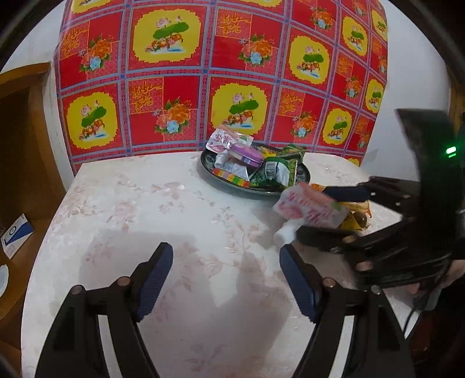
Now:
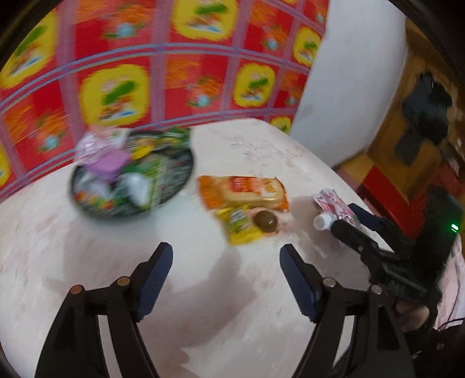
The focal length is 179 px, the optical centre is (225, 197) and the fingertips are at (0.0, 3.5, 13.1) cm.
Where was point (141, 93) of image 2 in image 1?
[260, 113]
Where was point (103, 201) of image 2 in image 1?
[242, 179]
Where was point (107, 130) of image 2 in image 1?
[234, 133]
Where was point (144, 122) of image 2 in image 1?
[257, 137]
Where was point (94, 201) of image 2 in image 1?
[233, 178]
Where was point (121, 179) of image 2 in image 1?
[265, 165]
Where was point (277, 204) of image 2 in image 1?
[364, 210]
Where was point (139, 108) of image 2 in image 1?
[256, 124]
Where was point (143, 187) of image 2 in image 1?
[285, 174]
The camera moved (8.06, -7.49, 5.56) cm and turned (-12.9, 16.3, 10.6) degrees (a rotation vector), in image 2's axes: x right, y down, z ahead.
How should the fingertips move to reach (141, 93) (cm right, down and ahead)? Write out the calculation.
In image 1: (260, 113)
Lens distortion: too large to triangulate
Estimated depth ≈ 23.3 cm
Right of the camera ≈ -13.7 cm
Down from the camera ≈ -17.2 cm
Offset = (right, down, depth) - fingertips = (-13.7, -17.2, 23.3) - (0.0, 3.5, 13.1) = (-13.7, -20.7, 10.2) cm
Would closing now pinch that exact spot? no
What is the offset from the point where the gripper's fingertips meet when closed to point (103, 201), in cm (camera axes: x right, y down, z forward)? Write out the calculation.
In image 1: (242, 179)
Lens distortion: too large to triangulate
Estimated depth ≈ 16.1 cm
Right of the camera ≈ -13.3 cm
Down from the camera ≈ 0.4 cm
Offset = (right, down, depth) - fingertips = (-13.3, 0.4, 16.1) - (0.0, 3.5, 13.1) = (-13.3, -3.1, 3.0) cm
Would closing now pinch that exact spot? no
